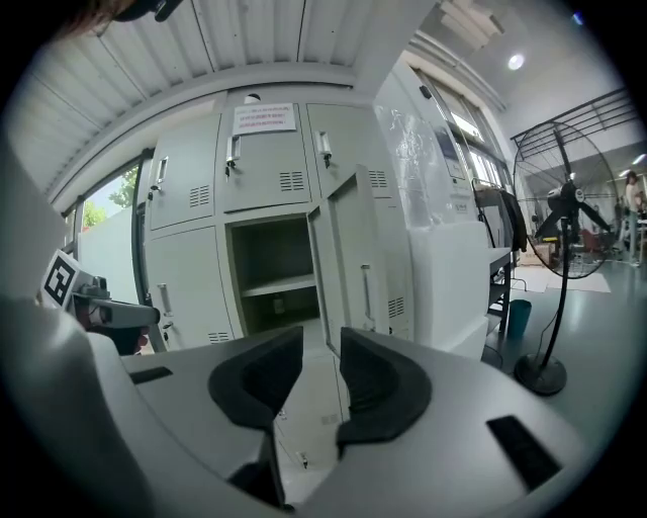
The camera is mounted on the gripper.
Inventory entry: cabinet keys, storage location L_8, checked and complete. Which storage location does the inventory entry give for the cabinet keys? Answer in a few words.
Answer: Location L_8
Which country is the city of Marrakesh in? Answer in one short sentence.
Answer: Marrakesh is in Morocco.
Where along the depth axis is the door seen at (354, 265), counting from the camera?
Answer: 27.9 centimetres
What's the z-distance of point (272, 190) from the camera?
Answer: 41.5 centimetres
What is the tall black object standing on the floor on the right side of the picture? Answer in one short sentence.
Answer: It is a black pedestal fan.
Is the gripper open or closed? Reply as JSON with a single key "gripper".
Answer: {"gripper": "open"}
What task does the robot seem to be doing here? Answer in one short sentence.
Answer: It seems to be opening or closing a locker door, or using the locker behind it.
